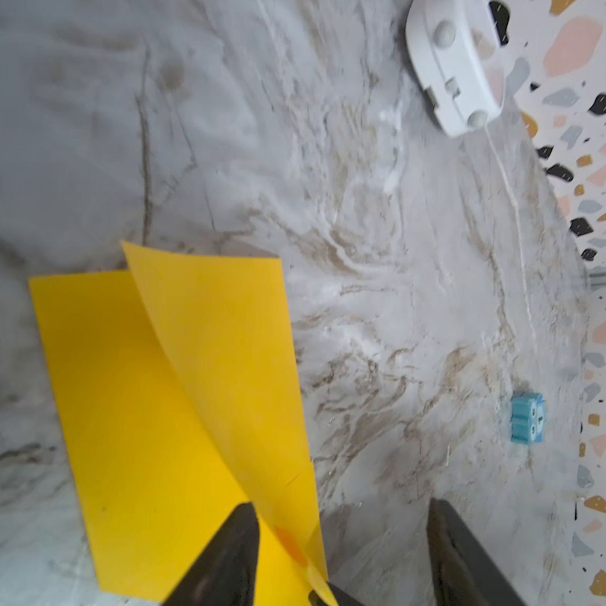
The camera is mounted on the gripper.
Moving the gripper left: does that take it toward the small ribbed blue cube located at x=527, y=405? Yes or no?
No.

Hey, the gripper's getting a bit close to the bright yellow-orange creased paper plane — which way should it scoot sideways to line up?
Left.

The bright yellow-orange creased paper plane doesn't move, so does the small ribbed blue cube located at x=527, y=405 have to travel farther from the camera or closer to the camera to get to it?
Closer.

